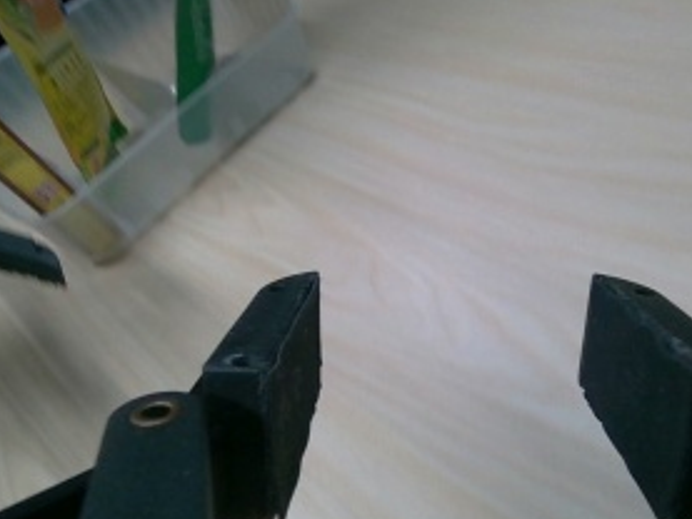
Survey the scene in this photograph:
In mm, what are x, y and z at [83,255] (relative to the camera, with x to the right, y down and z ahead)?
(-159, -2, 348)

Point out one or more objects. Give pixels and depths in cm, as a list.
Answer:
- green pouch (193, 33): 33.9 cm
- yellow pouch (58, 58): 34.1 cm
- bin (181, 123): 34.5 cm

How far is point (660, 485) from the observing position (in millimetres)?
71

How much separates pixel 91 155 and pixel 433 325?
9.48 inches

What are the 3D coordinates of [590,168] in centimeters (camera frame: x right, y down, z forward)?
(12.2, -4.6, 26.1)

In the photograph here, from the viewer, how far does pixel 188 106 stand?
1.125ft

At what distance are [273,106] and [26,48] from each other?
0.483 feet

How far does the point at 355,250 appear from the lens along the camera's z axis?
288mm

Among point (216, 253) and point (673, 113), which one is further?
point (216, 253)

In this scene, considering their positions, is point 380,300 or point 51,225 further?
point 51,225

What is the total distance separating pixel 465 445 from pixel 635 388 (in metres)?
0.133

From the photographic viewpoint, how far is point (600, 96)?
29.0cm

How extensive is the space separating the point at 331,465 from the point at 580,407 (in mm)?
100

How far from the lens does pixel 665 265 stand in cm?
21.4

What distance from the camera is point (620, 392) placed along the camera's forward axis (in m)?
0.083

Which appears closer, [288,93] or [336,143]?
[336,143]

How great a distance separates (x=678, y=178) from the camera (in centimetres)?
23.7

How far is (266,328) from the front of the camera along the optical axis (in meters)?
0.082
